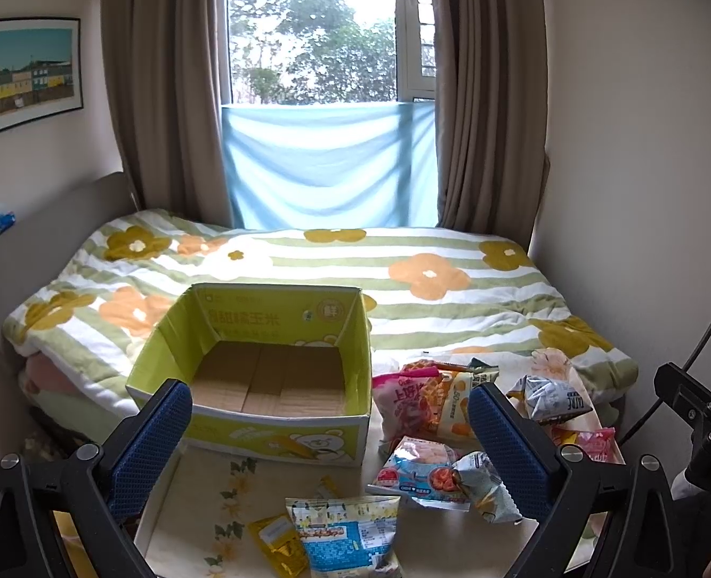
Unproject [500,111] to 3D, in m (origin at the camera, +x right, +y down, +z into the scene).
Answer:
(0.727, -0.864, 1.337)

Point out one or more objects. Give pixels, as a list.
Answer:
- green-striped floral quilt [310,278]
- window [315,33]

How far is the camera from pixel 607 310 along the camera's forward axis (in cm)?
95.5

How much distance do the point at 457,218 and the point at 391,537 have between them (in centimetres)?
154.1

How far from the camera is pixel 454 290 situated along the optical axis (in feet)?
3.733

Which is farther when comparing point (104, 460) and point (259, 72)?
point (259, 72)

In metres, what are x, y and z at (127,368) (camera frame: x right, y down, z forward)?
(-0.624, 0.222, 0.731)

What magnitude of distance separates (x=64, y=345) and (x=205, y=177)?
3.553ft

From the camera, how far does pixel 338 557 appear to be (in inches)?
9.97

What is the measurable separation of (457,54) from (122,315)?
5.837ft

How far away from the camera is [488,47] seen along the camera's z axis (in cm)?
118.5

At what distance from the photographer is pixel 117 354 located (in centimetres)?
73.9

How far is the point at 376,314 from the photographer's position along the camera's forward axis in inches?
39.74

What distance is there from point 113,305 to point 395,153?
138.7cm

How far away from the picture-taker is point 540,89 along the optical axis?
1220mm

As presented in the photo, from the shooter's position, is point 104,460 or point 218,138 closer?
point 104,460

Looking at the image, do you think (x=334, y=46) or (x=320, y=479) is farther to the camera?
(x=334, y=46)

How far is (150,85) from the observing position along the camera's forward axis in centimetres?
117.3
